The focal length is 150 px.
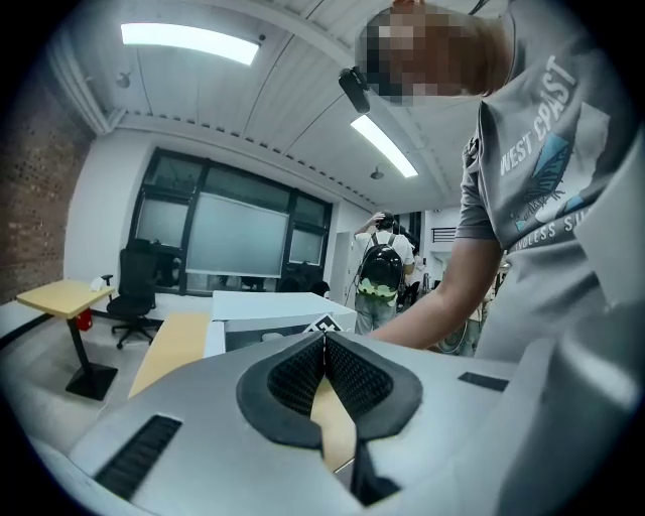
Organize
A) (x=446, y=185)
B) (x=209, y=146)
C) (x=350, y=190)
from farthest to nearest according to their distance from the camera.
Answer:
(x=350, y=190)
(x=446, y=185)
(x=209, y=146)

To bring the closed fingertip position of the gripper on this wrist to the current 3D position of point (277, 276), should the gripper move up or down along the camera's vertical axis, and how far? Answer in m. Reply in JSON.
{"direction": "down", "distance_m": 0.288}

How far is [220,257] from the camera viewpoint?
2.27 metres

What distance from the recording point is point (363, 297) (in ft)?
4.40

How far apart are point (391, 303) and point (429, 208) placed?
2764mm

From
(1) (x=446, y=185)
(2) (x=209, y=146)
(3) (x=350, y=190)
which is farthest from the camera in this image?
(3) (x=350, y=190)

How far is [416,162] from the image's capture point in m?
1.96

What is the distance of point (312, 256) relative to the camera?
3.38 metres

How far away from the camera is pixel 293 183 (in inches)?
109.26

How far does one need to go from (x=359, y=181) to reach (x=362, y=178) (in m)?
0.14

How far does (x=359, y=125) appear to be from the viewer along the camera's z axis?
46.07 inches

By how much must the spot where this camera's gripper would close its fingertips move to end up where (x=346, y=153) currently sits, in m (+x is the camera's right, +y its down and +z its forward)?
(0.330, -1.734, 2.011)

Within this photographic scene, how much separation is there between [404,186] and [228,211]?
11.097ft

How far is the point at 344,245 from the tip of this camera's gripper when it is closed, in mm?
3055

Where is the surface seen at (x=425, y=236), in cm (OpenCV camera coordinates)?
(346.1, -80.0, 465.3)

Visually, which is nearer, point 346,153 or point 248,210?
point 346,153

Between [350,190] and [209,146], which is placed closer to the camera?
[209,146]

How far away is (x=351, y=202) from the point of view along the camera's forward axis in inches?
136.87

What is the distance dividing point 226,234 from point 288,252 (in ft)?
3.96

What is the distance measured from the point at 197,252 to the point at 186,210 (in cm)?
69.5

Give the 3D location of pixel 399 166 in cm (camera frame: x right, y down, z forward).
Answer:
(96.6, -120.3, 168.1)

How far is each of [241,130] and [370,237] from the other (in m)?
2.38

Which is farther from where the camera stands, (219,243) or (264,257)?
(264,257)

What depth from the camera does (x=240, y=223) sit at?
2.43m

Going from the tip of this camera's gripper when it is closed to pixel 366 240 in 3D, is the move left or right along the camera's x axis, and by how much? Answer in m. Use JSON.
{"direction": "right", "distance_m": 0.377}

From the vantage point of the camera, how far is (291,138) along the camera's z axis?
188.6 centimetres

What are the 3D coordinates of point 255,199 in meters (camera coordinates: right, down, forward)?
(-1.282, -1.123, 2.574)
